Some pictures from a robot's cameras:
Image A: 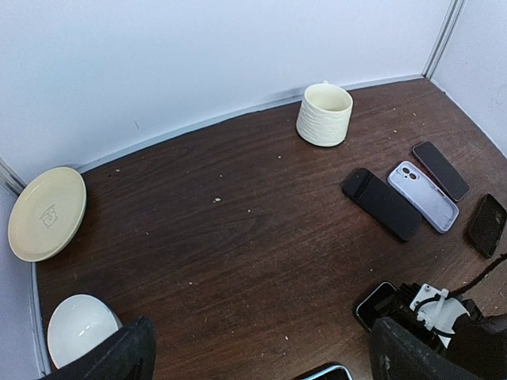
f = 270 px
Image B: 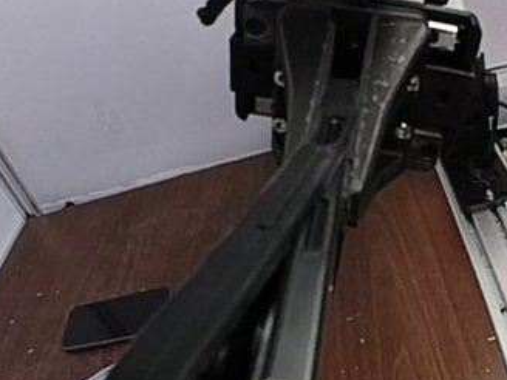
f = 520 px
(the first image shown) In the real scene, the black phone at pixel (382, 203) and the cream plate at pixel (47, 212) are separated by 0.624m, point to point.
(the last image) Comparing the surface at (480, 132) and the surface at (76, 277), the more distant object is the surface at (76, 277).
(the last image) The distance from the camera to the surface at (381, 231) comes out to 0.574m.
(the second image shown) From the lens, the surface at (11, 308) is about 0.706m away.
